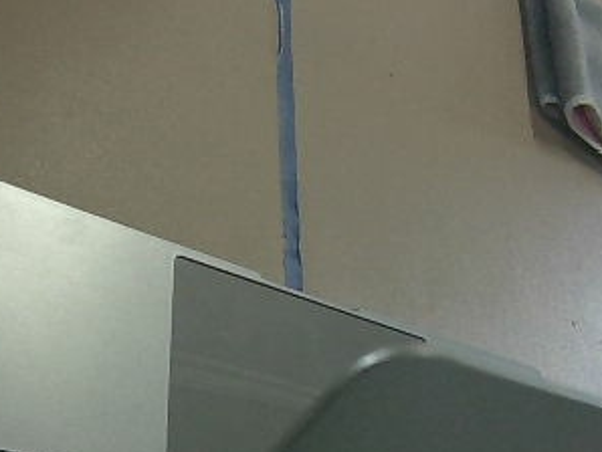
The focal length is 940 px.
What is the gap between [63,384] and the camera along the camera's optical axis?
0.991ft

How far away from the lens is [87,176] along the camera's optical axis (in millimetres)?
355

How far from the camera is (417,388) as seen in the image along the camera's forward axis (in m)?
0.133

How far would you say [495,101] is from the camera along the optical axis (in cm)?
57.8

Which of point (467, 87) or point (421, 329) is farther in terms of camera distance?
point (467, 87)

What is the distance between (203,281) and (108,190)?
0.165ft

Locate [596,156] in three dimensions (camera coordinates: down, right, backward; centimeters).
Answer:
(-4.4, 19.1, -63.5)

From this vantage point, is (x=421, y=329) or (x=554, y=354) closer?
(x=421, y=329)

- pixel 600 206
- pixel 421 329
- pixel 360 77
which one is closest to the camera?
pixel 421 329

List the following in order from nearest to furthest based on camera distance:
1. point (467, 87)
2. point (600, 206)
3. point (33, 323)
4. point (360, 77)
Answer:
point (33, 323), point (360, 77), point (467, 87), point (600, 206)

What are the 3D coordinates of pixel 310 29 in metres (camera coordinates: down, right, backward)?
(-0.098, 0.004, -0.486)

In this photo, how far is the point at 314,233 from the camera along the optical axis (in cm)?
42.6

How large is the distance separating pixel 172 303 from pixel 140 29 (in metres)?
0.129

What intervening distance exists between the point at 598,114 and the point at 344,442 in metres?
0.504

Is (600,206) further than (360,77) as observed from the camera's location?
Yes

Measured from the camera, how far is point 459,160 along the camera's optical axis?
1.730 feet

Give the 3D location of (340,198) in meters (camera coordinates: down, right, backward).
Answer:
(-0.012, 0.018, -0.447)

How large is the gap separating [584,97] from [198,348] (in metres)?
0.341

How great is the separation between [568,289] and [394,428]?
1.424 ft

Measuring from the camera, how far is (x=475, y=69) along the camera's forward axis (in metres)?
0.578

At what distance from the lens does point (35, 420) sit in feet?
0.951

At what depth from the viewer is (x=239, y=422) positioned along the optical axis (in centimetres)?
34.4

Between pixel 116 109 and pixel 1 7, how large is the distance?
2.26 inches
